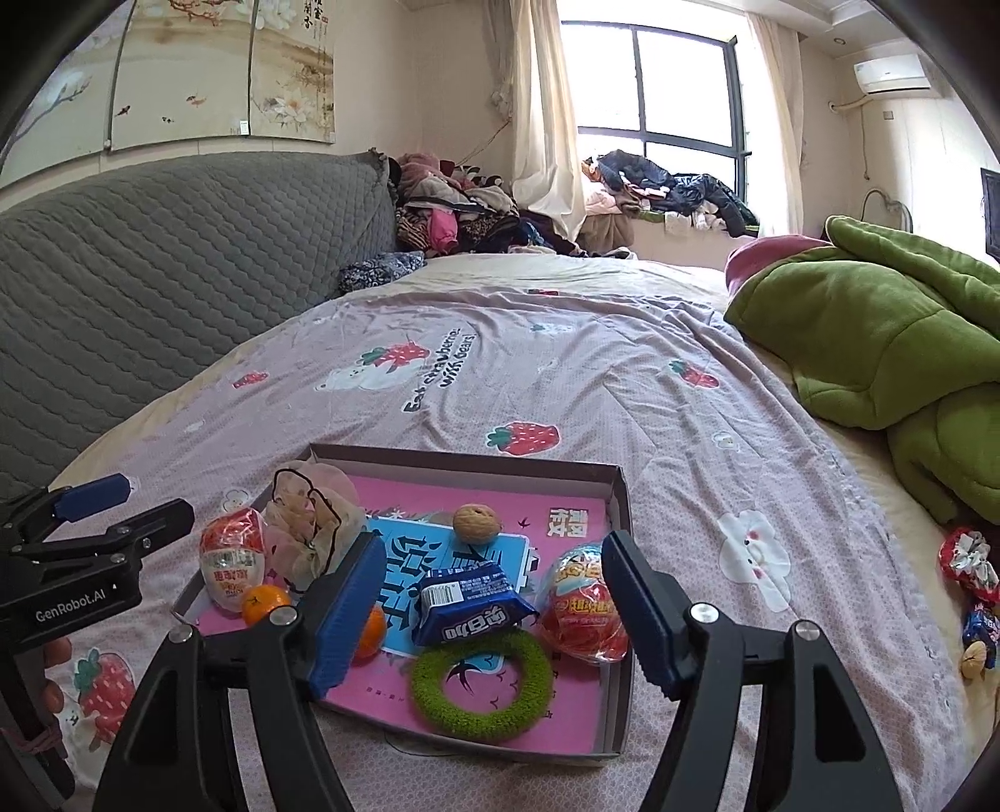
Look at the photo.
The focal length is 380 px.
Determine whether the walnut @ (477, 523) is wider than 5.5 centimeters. no
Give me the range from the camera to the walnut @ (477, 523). ~263 millimeters
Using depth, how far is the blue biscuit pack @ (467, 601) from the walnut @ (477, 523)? ~78 millimeters
